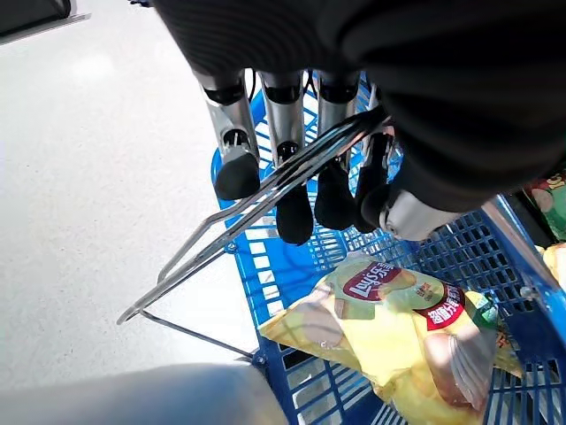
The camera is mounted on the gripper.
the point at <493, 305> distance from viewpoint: 286 millimetres
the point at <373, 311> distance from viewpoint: 235 millimetres
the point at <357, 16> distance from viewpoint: 52 millimetres
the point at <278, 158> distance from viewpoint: 143 millimetres
